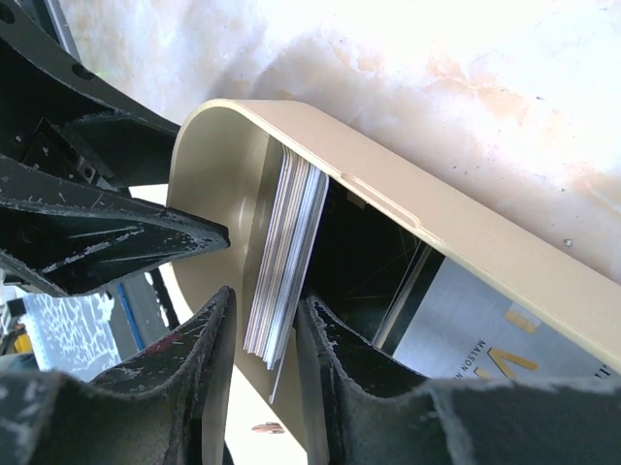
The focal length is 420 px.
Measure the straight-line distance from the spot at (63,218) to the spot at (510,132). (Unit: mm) Roughly 161 millimetres.
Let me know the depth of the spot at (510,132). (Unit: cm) Roughly 12 centimetres.
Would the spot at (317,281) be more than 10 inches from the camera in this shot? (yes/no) No.
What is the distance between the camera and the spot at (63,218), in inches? Roughly 6 inches.
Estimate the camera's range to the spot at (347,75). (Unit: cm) Roughly 16 centimetres.
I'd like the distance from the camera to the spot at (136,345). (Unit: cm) Roughly 35 centimetres.
